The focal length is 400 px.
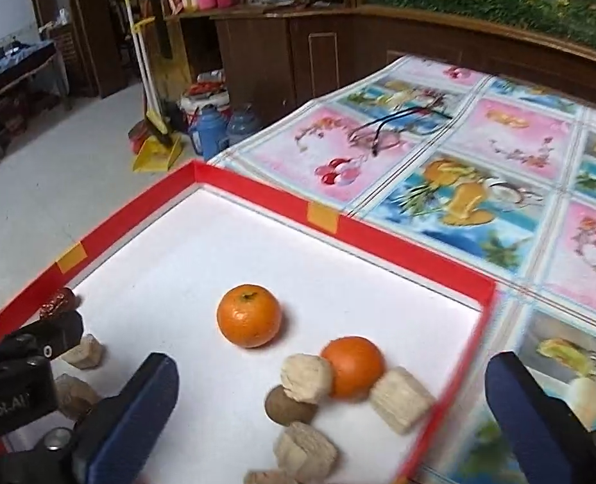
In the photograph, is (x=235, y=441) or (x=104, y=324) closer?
(x=235, y=441)

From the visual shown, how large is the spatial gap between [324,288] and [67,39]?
4028 millimetres

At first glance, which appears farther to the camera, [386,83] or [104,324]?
[386,83]

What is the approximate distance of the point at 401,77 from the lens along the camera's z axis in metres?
0.517

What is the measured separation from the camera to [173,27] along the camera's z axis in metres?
1.797

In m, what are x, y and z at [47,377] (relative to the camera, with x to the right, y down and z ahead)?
(-0.087, 0.046, 0.110)

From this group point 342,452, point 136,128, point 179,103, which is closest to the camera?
point 342,452

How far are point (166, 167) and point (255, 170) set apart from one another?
1.741m

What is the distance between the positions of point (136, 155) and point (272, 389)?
2.247 metres

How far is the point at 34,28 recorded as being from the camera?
3401 mm

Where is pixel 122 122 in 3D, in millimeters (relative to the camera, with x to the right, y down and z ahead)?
(-1295, -868, 2601)

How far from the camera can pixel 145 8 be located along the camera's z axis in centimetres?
181.7

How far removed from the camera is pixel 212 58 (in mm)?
1938

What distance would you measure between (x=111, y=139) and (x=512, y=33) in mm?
2407

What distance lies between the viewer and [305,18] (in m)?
1.271

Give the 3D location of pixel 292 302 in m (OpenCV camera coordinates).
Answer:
(-0.003, 0.037, 0.243)

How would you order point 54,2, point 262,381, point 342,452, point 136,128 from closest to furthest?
point 342,452
point 262,381
point 136,128
point 54,2

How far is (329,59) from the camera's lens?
4.514 ft

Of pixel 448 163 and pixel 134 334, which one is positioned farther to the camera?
pixel 448 163

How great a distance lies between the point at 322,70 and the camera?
4.610 ft

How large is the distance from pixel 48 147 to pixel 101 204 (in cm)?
132.4

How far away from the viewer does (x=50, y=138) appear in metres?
2.705

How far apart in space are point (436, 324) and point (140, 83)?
3.777 metres
